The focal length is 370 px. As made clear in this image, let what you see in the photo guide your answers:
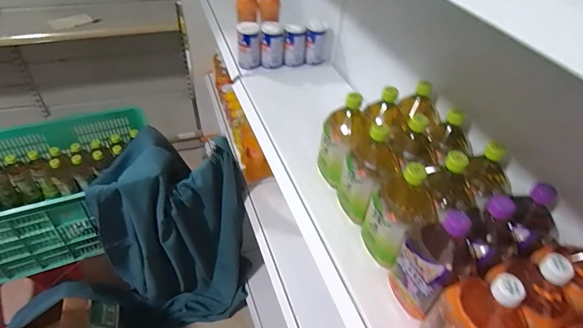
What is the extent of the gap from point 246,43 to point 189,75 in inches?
58.11

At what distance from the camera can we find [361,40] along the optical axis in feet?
3.46

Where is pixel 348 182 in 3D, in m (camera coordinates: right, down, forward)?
(0.105, 0.033, 0.670)

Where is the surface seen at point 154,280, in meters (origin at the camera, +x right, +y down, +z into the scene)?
(-0.562, 0.478, 1.507)

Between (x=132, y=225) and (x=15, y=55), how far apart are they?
4.861 ft

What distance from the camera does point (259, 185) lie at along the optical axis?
4.595 ft

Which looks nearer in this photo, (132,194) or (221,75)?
(132,194)

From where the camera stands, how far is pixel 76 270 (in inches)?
56.92

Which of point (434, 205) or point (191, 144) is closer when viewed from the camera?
point (434, 205)

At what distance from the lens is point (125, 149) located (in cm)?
134.7

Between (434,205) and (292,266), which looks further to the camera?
(292,266)

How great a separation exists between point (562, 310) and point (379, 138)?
1.099 ft

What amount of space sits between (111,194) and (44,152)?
0.41m

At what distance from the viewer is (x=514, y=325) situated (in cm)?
42.2

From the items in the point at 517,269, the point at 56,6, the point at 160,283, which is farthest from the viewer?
the point at 56,6

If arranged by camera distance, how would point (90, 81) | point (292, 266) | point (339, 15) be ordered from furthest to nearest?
point (90, 81)
point (292, 266)
point (339, 15)

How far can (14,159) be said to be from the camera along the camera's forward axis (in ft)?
4.30

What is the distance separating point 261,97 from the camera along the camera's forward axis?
1023mm

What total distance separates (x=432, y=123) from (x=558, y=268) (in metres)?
0.36

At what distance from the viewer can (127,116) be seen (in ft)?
4.58

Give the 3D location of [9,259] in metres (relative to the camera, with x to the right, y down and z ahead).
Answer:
(-0.858, 0.292, 1.132)

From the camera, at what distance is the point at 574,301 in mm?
474

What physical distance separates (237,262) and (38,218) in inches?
27.58
